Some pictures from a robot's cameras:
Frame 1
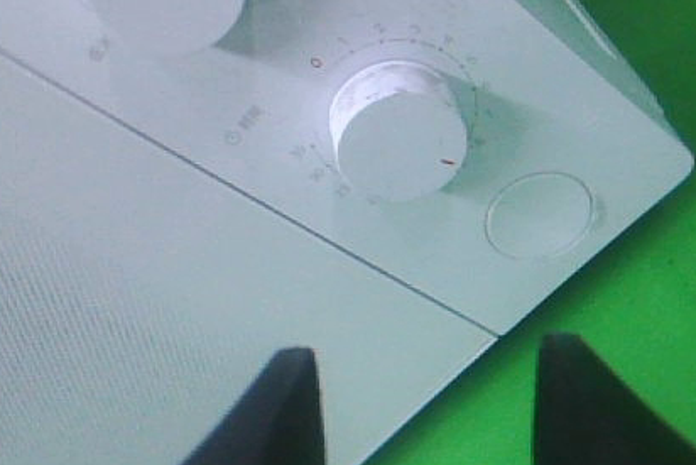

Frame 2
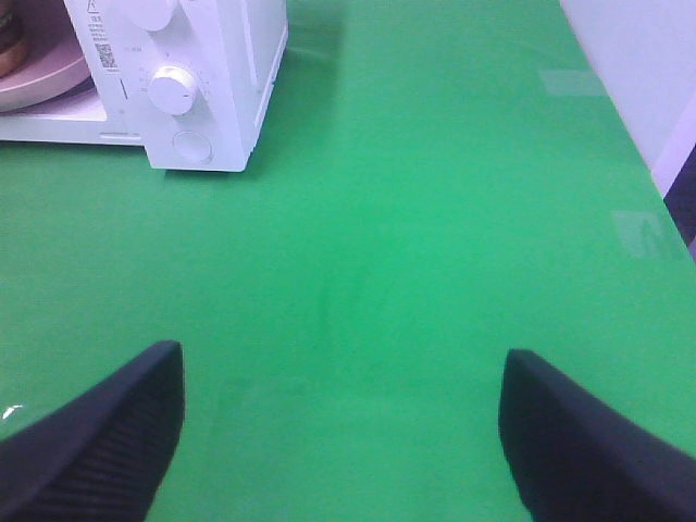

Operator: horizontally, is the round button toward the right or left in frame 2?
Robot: Left.
